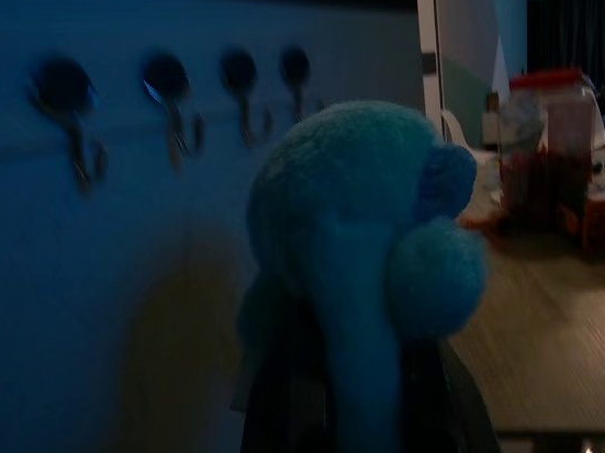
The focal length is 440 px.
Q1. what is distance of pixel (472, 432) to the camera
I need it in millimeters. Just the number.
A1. 65

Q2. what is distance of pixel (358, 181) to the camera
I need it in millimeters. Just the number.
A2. 84

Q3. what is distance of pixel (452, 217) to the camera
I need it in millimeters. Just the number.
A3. 92

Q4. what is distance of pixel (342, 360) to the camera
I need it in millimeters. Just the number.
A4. 71

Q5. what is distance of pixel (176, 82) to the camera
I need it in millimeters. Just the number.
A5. 206

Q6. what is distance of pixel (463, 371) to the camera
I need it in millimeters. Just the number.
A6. 74

